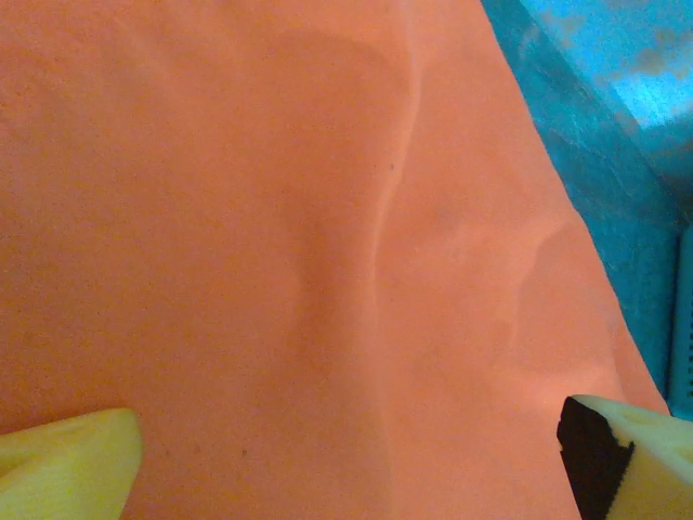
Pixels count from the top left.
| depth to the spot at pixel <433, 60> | 7.1 in. |
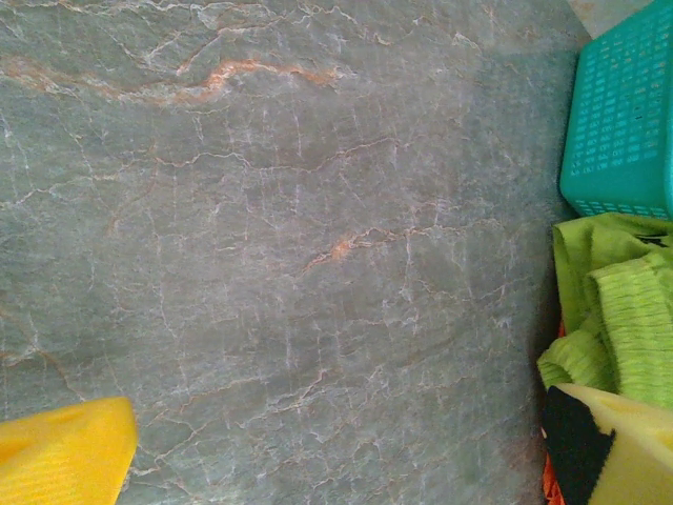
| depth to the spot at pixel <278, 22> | 8.6 in. |
